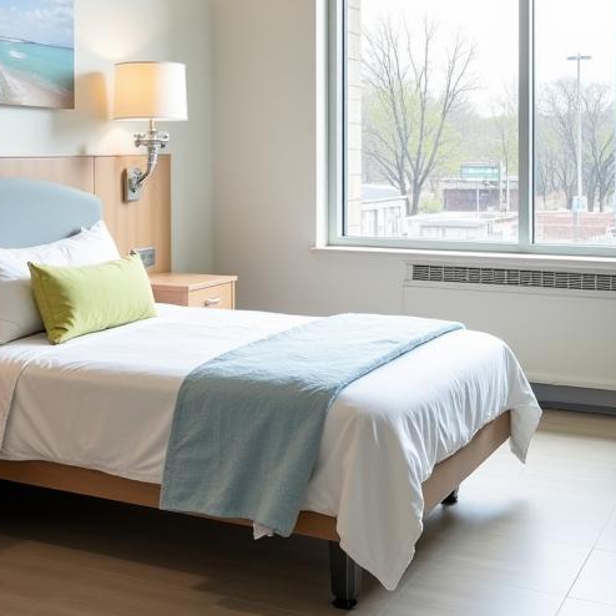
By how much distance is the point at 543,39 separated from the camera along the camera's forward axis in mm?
5146

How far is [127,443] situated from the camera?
330cm

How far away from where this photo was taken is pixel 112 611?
10.2ft

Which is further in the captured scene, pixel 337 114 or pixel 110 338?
pixel 337 114

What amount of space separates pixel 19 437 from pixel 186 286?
5.25 ft

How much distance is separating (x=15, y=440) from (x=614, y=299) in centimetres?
295

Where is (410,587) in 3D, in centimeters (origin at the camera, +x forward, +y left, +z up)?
(319, -32, -86)

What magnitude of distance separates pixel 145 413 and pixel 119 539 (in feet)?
2.07

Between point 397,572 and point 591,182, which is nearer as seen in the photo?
point 397,572

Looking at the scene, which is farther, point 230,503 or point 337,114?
point 337,114

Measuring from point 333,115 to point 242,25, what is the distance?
0.76 metres

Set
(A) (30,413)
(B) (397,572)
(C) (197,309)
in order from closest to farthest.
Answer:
(B) (397,572), (A) (30,413), (C) (197,309)

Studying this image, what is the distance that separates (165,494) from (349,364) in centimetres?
69

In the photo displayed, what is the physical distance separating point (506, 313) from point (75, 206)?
7.43 ft

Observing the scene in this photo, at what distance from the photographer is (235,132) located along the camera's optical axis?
5.81 meters

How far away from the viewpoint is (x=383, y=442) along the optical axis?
2913 millimetres

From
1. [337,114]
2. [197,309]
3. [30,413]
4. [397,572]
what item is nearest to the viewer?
[397,572]

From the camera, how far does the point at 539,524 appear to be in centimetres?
364

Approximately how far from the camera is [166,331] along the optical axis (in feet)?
13.0

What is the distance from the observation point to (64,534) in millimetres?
3721

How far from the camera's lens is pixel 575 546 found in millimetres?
3446

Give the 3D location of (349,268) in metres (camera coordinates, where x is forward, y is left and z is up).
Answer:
(5.60, -0.24, 0.23)

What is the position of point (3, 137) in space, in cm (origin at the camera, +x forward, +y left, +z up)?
(435, 133, 75)
